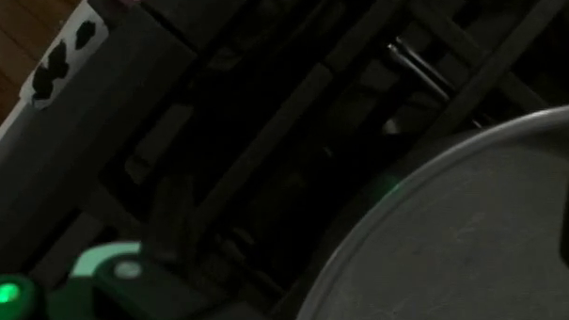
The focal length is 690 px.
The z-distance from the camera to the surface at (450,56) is 0.309 m.
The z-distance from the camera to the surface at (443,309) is 0.295 m.
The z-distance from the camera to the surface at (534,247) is 0.291 m.
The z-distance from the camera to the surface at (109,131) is 0.279 m.
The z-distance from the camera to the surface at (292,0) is 0.302 m.
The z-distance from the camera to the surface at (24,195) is 0.279 m.
